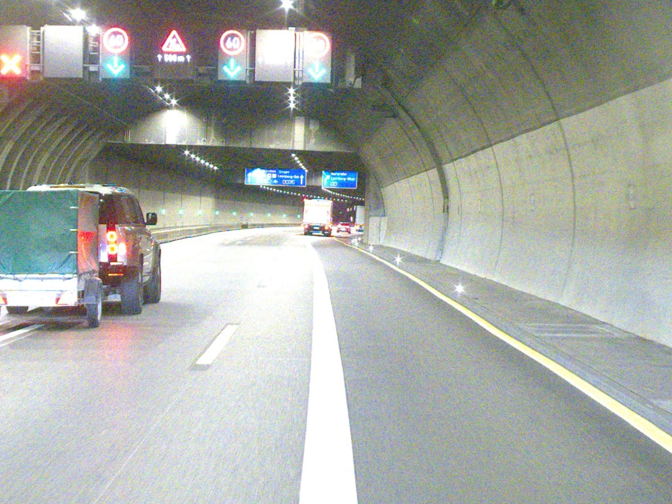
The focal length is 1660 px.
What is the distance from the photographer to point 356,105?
7312 centimetres

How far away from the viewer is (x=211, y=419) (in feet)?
38.7

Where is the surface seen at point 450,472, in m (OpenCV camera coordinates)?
(0.66, 1.26, 9.57)

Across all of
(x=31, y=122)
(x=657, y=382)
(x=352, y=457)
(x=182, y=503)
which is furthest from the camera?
(x=31, y=122)

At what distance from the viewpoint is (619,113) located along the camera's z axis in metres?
22.9

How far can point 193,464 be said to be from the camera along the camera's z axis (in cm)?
985

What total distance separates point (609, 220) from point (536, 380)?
1075 centimetres

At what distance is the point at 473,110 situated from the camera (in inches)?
1570

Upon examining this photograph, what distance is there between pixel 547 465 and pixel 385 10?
30526 mm

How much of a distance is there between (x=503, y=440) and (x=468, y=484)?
1842mm

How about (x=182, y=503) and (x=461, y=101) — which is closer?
(x=182, y=503)

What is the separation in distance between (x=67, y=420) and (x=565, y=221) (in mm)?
18773

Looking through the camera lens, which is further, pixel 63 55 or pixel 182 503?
pixel 63 55

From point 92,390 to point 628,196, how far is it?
11712mm

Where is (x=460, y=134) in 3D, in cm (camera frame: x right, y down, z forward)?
(348, -324, 4628)

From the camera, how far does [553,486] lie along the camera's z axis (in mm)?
9033

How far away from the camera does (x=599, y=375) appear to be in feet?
49.8

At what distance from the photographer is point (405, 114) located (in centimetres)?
5866

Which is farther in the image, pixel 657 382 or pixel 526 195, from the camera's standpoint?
pixel 526 195

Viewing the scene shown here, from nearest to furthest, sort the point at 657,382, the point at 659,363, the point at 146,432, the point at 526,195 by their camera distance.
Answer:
1. the point at 146,432
2. the point at 657,382
3. the point at 659,363
4. the point at 526,195

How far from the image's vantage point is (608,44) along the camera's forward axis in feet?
70.9

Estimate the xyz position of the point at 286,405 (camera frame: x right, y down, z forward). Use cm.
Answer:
(-38, 117, 1271)

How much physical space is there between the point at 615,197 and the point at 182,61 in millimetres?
24616
